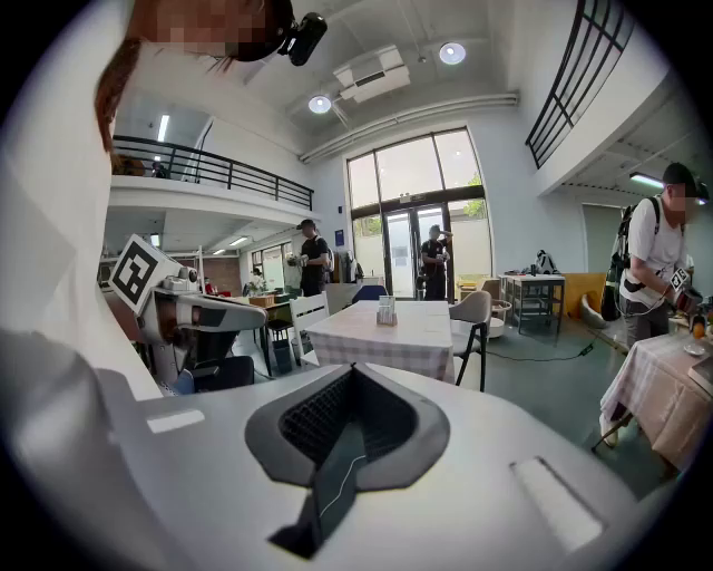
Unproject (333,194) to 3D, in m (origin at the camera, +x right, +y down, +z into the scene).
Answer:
(-0.647, -2.640, 4.714)

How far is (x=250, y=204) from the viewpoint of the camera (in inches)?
125.41

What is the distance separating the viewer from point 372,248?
15.405 ft

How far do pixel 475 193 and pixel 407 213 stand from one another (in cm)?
173.3

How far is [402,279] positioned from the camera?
4409mm

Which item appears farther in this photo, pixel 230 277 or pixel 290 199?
pixel 230 277

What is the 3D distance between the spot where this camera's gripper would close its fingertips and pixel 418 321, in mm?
798

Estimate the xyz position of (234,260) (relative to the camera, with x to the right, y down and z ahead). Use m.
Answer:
(-5.609, -1.026, 6.844)

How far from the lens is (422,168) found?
12.228 feet

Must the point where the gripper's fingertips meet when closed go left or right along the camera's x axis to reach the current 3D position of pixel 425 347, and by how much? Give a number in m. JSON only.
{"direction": "right", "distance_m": 0.256}

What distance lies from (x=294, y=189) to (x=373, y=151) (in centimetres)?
260.3

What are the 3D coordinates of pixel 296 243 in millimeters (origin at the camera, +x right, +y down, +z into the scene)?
(-2033, -1354, 5632)

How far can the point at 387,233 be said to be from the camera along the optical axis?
4437 millimetres

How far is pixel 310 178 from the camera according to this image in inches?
198.23

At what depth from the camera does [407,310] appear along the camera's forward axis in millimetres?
1044

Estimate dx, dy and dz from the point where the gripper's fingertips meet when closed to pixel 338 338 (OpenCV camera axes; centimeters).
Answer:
(-7.1, 20.2, 63.8)

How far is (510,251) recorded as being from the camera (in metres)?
2.79

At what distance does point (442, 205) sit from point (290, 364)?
441.8 cm

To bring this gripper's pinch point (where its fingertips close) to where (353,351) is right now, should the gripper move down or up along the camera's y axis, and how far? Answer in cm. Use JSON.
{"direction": "down", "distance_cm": 25.1}

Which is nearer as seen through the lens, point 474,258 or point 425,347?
point 425,347

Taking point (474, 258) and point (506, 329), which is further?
point (474, 258)

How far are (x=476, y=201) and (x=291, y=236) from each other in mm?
5709

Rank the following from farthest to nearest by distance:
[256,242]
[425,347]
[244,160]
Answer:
[256,242], [244,160], [425,347]

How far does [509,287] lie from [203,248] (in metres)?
9.47

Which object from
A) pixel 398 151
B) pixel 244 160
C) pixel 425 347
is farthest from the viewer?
pixel 398 151

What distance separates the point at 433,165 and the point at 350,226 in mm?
2807

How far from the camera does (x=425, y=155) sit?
3.63 m
